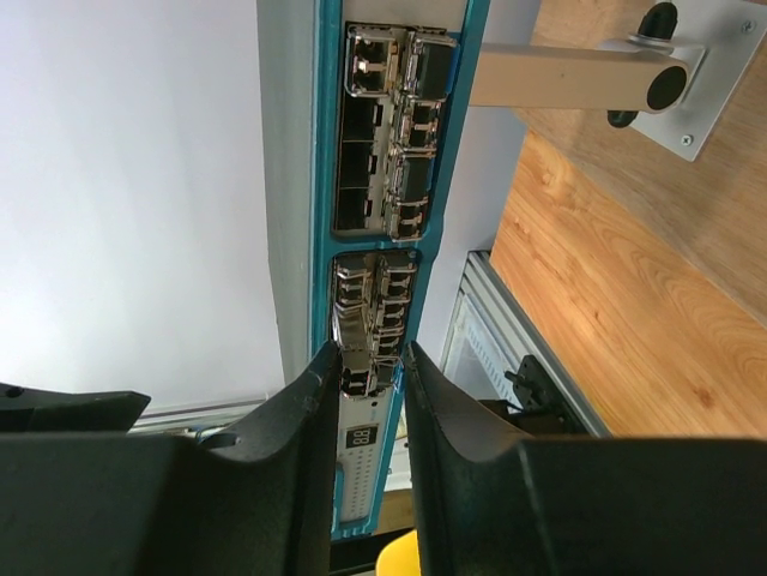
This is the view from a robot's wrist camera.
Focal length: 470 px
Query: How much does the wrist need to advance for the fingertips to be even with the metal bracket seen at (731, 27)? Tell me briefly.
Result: 9.9 inches from the fingertips.
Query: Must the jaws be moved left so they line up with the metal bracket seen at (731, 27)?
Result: No
